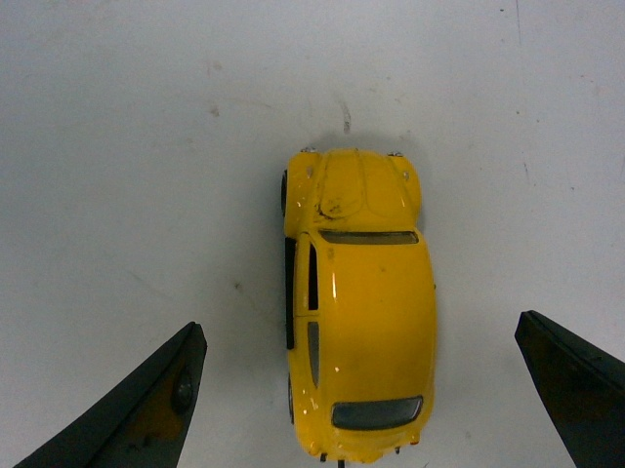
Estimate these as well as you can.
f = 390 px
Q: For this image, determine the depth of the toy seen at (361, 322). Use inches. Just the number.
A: 3.9
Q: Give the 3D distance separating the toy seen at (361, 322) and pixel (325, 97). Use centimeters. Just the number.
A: 9.3
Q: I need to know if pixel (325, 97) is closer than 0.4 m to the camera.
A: yep
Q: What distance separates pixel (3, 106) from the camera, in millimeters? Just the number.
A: 124
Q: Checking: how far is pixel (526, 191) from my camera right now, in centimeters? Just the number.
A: 17.0
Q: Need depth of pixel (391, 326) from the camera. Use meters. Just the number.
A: 0.100
